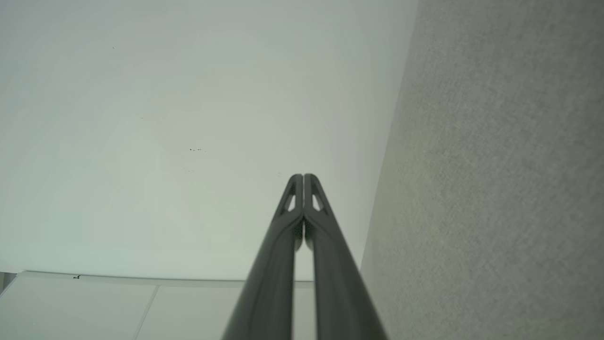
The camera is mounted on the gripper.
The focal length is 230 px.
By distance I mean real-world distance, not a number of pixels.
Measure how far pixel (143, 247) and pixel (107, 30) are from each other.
26.8 in.

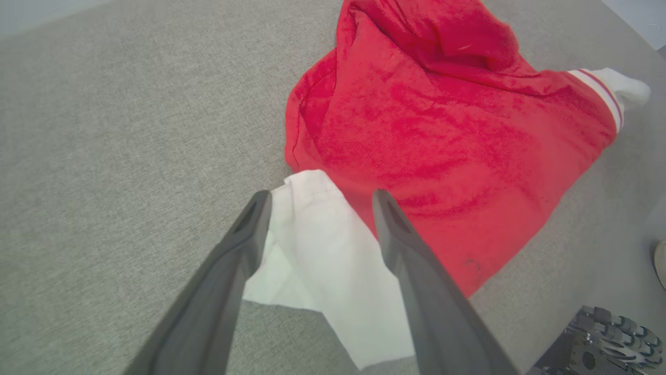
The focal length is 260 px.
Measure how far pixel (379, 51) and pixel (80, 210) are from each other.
9.6 in.

